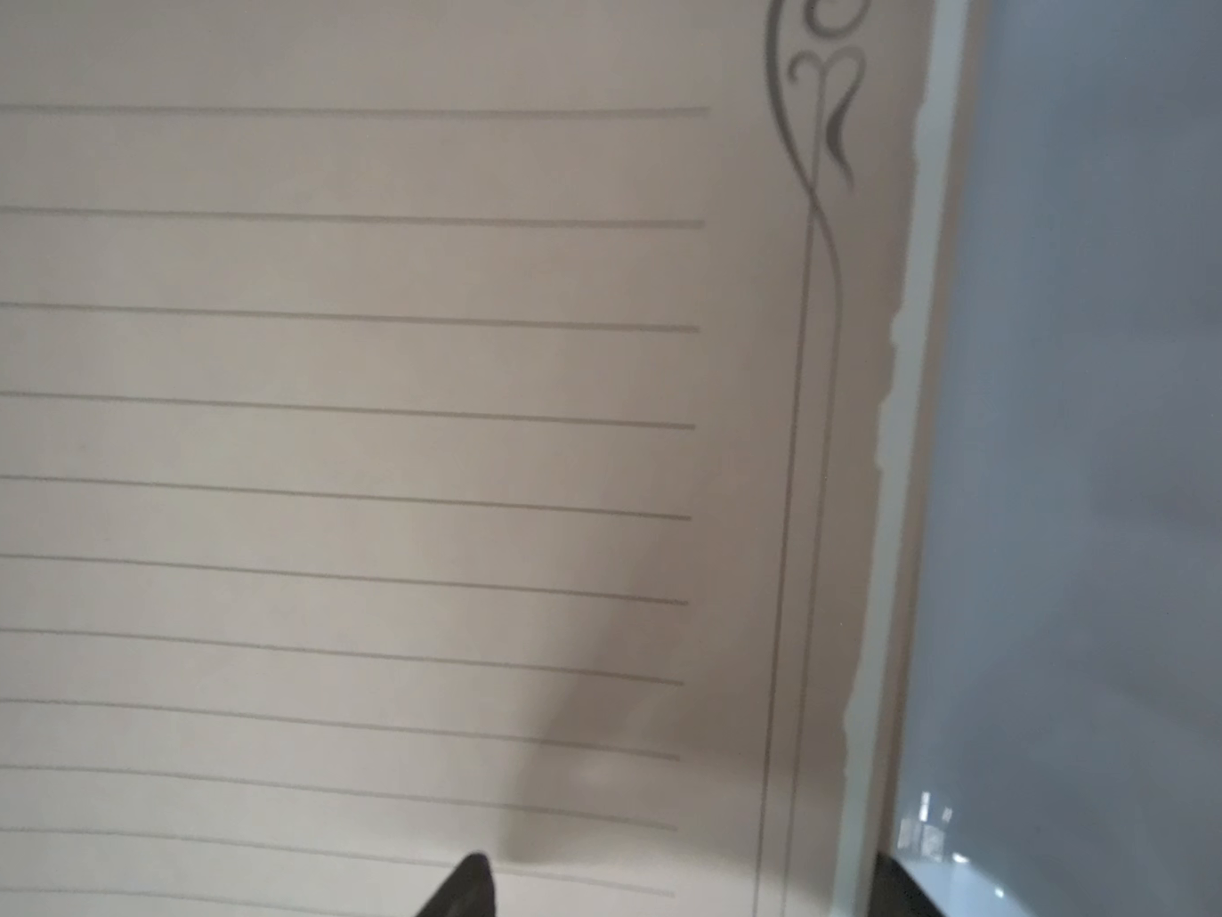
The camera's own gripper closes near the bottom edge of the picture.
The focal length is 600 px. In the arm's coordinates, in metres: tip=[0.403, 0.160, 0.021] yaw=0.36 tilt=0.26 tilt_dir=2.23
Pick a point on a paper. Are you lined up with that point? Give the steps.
Paper: at (364, 331)
Where the gripper would land: (679, 862)
Offset right in the image ≈ -0.044 m
Offset up in the image ≈ 0.078 m
Image right, in the arm's axes = (cos(yaw), sin(yaw)) = (cos(0.36), sin(0.36)) = (0.936, 0.352)
Image up, in the arm's axes = (-sin(yaw), cos(yaw)) = (-0.352, 0.936)
Move = offset right · image right + offset up · image up = -0.044 · (0.936, 0.352) + 0.078 · (-0.352, 0.936) = (-0.069, 0.058) m
Goal = tip + move = (0.403, 0.160) + (-0.069, 0.058) = (0.334, 0.218) m
Length of the move = √((-0.069)² + 0.058²) = 0.090 m
Lined up (within 0.02 m)? 0.090 ≥ 0.02, so no
